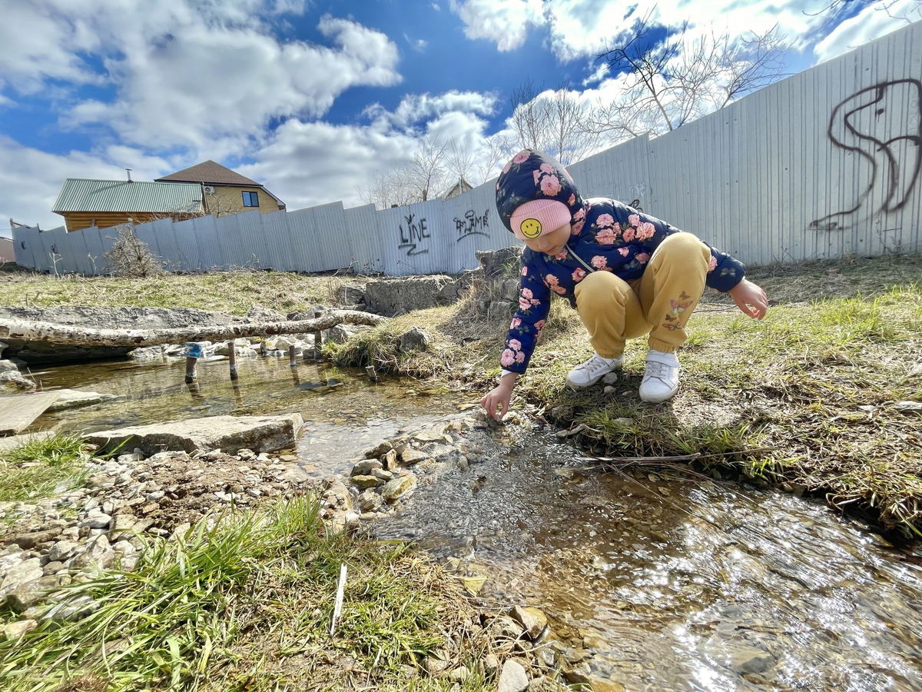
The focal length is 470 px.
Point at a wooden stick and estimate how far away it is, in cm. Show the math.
Pixel: (338, 599)
Endpoints: (332, 636), (345, 563)
Size in pixels = √((345 − 332)² + (636 − 563)²) = 74 px
True size ≈ 16.3 cm
Depth = focal length × true size ÷ size in pixels = 470 × 16.3 ÷ 74 = 103.5 cm
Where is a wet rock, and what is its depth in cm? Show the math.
Pixel: (207, 434)
Endpoints: (87, 439), (301, 428)
Size in pixels = √((301 − 87)² + (439 − 428)²) = 214 px
True size ≈ 90.9 cm
Depth = focal length × true size ÷ size in pixels = 470 × 90.9 ÷ 214 = 199.6 cm
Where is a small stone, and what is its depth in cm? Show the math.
Pixel: (31, 592)
Endpoints: (8, 605), (60, 577)
Size in pixels = √((60 − 8)² + (605 − 577)²) = 59 px
True size ≈ 12.8 cm
Depth = focal length × true size ÷ size in pixels = 470 × 12.8 ÷ 59 = 102.0 cm
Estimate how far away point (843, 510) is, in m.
1.277
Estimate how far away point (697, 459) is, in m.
1.534
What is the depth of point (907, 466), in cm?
127.5
